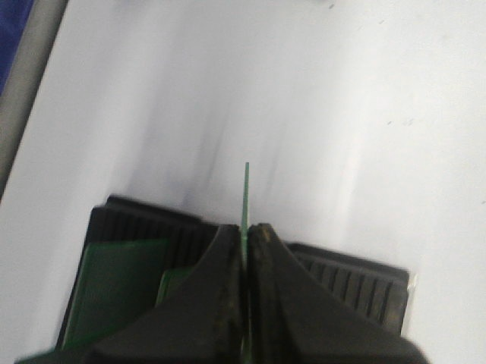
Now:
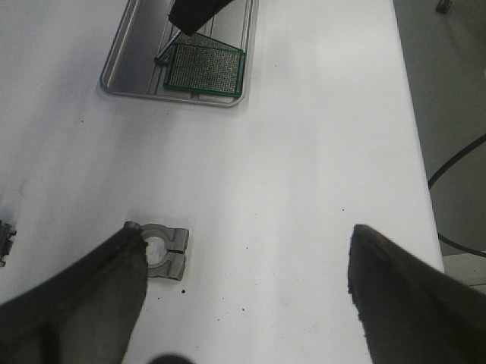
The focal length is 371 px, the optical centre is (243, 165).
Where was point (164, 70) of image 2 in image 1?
out of view
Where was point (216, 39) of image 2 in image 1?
out of view
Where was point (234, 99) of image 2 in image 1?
out of view
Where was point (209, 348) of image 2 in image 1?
[345, 56]
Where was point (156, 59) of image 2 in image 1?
out of view
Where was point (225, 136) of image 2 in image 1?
out of view
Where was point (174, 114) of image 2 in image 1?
out of view
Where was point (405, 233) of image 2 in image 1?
out of view
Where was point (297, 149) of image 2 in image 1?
out of view
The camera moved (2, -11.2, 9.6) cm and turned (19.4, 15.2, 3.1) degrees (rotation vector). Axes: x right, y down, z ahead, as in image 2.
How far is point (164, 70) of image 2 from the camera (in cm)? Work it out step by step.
Same point in image 1: out of view, so can't triangulate
Depth by eye ≈ 40.1 cm
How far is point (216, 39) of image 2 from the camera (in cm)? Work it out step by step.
Same point in image 1: out of view, so can't triangulate
Depth by eye ≈ 42.9 cm
